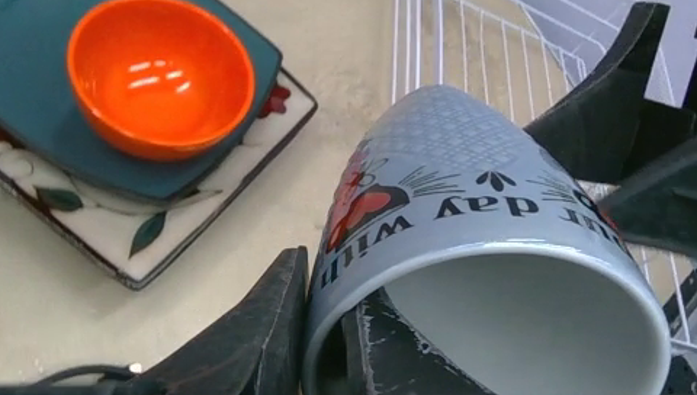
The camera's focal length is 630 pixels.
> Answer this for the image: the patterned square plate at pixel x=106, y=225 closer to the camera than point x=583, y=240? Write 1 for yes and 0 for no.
0
